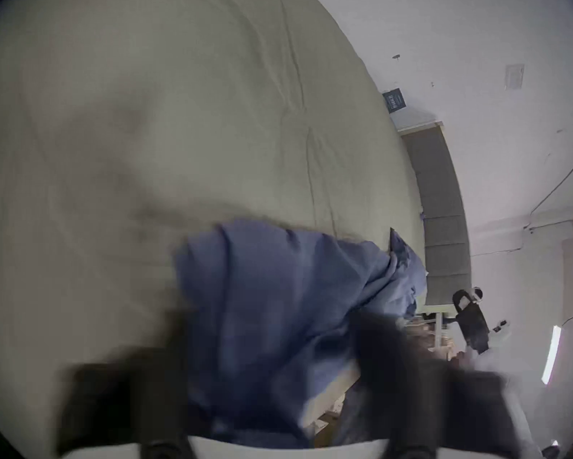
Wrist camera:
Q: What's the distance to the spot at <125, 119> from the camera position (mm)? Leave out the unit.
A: 80
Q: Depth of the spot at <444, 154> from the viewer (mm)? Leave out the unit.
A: 964
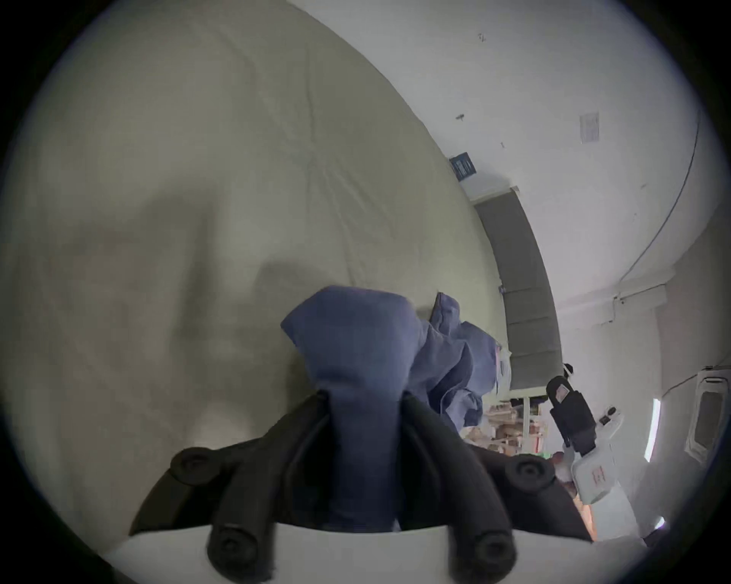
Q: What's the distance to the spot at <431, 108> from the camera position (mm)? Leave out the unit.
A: 725
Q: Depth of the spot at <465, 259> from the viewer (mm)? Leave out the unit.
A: 547
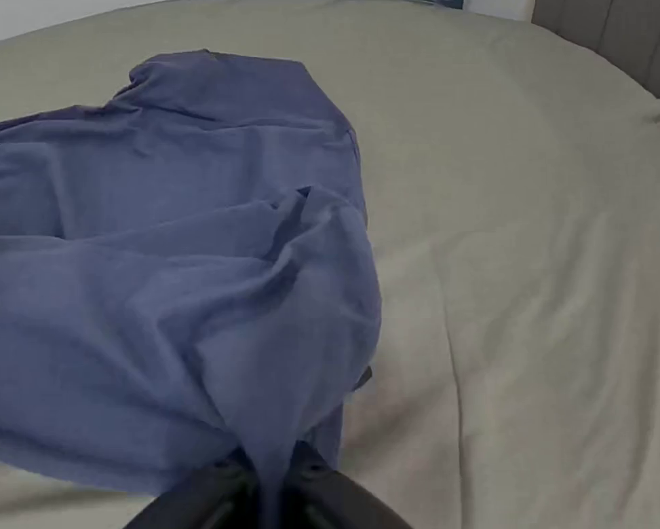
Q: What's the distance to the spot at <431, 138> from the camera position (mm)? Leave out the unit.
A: 325
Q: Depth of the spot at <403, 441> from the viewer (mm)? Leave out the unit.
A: 163
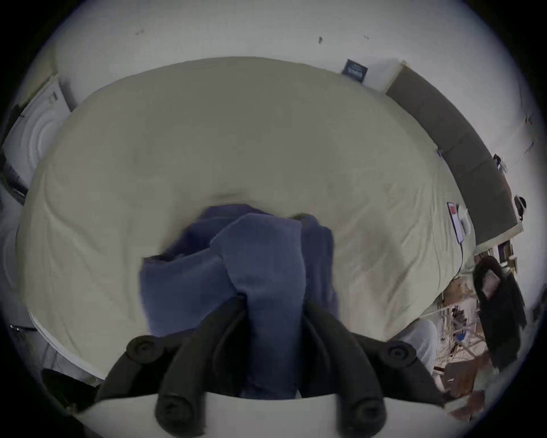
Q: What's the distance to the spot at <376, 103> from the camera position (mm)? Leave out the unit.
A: 523
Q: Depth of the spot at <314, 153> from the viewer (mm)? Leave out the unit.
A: 275
